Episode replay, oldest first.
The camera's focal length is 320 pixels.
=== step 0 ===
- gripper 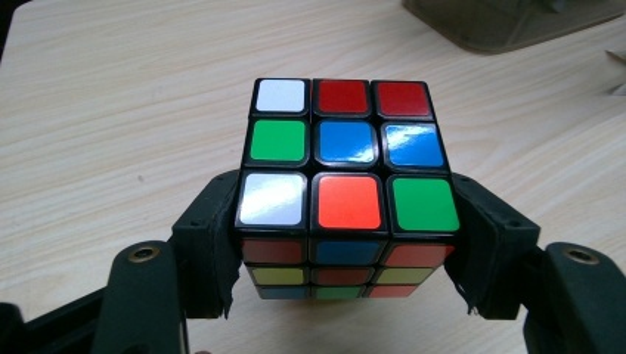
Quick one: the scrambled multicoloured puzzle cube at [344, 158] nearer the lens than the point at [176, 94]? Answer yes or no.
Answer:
yes
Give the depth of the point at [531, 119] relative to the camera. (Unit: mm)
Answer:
215 millimeters
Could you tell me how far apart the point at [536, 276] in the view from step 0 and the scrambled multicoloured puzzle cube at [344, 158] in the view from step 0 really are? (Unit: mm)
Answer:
48 millimeters
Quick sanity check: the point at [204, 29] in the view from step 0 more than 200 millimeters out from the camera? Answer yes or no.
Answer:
yes
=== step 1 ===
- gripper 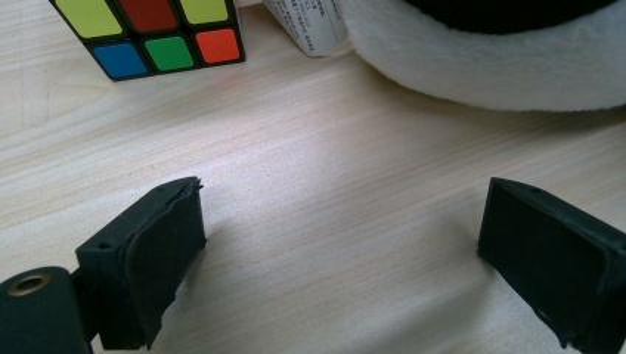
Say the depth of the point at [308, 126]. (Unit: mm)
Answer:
121 millimeters
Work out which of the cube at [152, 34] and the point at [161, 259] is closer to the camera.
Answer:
the point at [161, 259]
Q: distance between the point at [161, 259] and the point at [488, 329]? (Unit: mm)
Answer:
88 millimeters
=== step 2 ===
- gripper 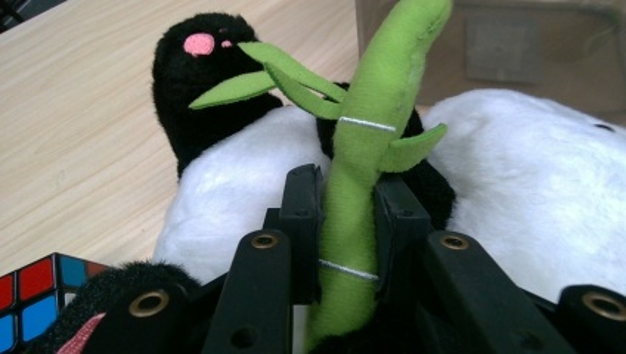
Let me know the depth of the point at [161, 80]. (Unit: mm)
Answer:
106 millimeters
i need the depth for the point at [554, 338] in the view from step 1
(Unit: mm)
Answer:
88 millimeters
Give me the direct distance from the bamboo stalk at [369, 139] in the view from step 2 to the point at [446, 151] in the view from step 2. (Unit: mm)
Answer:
34 millimeters
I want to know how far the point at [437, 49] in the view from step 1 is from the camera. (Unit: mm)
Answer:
81 millimeters
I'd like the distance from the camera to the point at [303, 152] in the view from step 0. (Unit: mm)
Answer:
83 millimeters
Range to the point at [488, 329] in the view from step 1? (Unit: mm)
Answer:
89 millimeters
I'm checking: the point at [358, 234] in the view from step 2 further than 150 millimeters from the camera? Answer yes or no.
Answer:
no
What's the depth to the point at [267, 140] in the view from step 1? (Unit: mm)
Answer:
118 millimeters
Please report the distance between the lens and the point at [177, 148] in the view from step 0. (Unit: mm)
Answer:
201 millimeters
